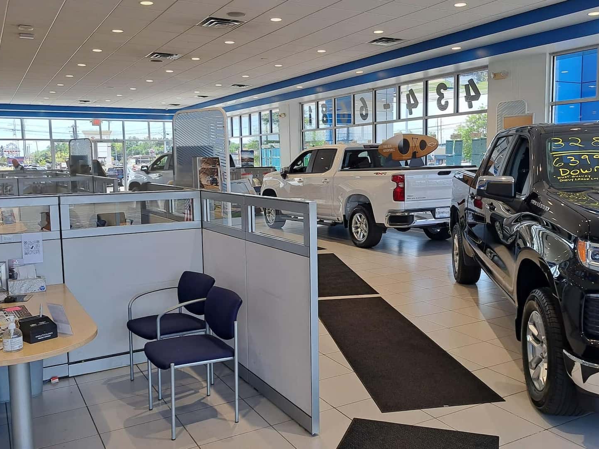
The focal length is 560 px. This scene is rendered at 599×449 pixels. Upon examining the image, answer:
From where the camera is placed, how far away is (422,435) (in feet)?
10.3

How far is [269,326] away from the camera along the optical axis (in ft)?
11.8

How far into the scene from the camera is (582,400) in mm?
2790

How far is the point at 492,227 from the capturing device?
4.38 meters

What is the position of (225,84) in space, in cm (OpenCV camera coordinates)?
(-222, -424, 1690)

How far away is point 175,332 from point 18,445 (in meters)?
1.29

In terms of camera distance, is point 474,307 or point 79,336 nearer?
point 79,336

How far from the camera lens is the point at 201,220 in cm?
469

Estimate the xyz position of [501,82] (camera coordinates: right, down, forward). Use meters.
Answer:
(3.96, -2.79, 10.82)

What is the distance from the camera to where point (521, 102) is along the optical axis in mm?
10438

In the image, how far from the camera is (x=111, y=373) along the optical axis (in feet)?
14.1

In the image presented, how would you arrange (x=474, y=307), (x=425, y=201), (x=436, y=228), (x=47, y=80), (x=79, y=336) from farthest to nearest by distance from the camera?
1. (x=47, y=80)
2. (x=436, y=228)
3. (x=425, y=201)
4. (x=474, y=307)
5. (x=79, y=336)

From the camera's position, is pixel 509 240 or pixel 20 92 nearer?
pixel 509 240

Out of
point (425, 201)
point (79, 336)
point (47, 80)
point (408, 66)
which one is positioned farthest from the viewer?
point (47, 80)

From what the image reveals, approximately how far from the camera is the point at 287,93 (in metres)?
17.9

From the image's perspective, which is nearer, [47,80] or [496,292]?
[496,292]

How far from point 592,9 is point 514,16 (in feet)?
4.57

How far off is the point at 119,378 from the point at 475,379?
2598 millimetres

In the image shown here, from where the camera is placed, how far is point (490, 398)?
3576mm

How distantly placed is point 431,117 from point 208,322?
429 inches

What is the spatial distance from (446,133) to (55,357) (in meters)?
10.7

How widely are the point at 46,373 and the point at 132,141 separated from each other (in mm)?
10269

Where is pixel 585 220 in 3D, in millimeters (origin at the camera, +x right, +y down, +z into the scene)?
(1447, -20, 2793)
